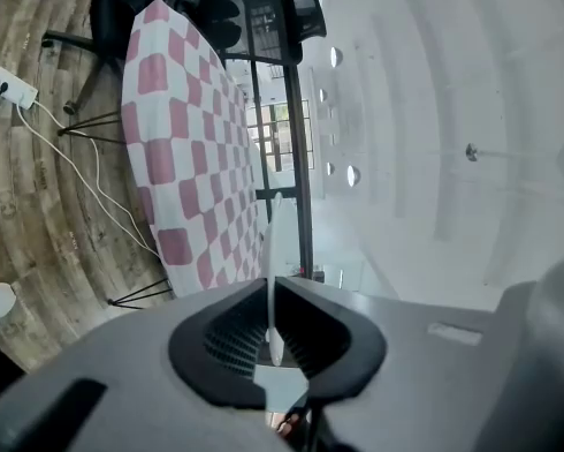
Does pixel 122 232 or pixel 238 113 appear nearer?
pixel 238 113

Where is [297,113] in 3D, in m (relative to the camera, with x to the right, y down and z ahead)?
(0.097, -0.610, 0.833)

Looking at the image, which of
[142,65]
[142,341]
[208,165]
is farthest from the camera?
[208,165]

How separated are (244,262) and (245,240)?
9.8 centimetres

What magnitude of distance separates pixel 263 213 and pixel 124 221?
91.3 cm

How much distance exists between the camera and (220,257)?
535mm

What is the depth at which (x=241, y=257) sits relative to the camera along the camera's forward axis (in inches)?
28.36

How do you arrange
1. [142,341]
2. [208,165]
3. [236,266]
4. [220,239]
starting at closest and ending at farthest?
1. [142,341]
2. [208,165]
3. [220,239]
4. [236,266]

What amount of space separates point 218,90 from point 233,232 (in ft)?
1.735

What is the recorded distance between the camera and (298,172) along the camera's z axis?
0.965 m

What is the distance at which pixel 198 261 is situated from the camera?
1.343 ft

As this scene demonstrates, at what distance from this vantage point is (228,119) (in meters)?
0.579

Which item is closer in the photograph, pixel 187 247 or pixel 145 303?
pixel 187 247

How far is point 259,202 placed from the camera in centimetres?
111.2

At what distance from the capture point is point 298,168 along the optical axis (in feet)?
3.137

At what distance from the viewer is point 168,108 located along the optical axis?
26.6 cm

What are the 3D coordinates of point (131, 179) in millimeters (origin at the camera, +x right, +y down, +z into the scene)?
(-998, -279, 889)

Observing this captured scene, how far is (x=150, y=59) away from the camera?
0.651ft

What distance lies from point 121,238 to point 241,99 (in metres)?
1.097

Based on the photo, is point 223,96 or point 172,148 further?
point 223,96

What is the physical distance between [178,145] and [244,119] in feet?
1.981

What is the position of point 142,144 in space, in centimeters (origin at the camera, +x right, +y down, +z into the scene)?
(-28.9, -16.0, 26.8)

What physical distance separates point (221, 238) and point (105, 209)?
84.3 cm
